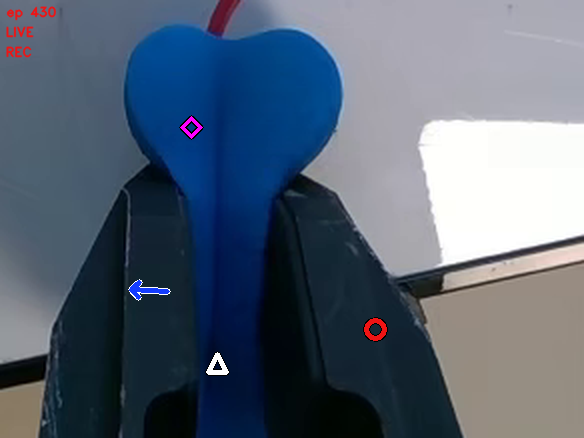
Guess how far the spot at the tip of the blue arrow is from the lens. Approx. 0.085 meters
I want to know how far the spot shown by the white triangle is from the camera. Approx. 0.105 meters
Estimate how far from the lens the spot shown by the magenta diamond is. Approx. 0.106 meters
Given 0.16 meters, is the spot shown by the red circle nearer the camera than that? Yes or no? Yes
